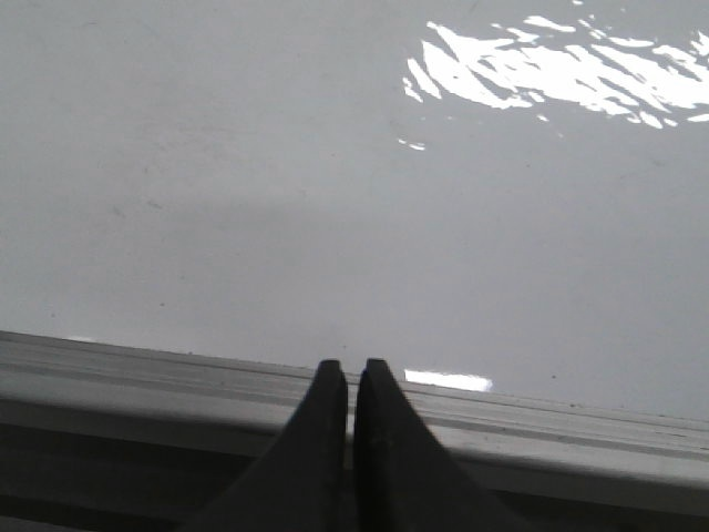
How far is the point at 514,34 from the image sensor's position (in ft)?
0.612

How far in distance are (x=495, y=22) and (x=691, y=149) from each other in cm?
7.6

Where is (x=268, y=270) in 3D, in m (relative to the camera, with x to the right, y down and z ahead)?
(-0.028, 0.009, 0.178)

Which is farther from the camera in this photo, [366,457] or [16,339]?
[16,339]

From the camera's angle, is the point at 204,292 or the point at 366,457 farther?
the point at 204,292

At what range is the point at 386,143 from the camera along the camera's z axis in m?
0.183

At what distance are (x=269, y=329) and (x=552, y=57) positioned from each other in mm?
131

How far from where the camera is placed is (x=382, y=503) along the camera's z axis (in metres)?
0.067

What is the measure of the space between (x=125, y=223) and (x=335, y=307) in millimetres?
74

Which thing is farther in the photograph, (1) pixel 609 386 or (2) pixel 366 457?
(1) pixel 609 386

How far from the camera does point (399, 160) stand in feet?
0.596

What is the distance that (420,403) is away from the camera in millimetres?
171

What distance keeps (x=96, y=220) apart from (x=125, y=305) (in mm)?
30

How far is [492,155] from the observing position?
0.181m

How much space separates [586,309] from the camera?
0.569 feet

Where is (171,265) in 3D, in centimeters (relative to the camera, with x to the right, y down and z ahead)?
(-6.0, 0.7, 17.8)

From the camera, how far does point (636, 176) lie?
17.9cm

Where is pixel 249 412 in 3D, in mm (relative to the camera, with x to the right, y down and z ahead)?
(-32, 52, 169)

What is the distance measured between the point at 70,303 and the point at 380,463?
0.455 ft

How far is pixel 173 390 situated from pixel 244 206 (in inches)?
2.45

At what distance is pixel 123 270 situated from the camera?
0.178 meters
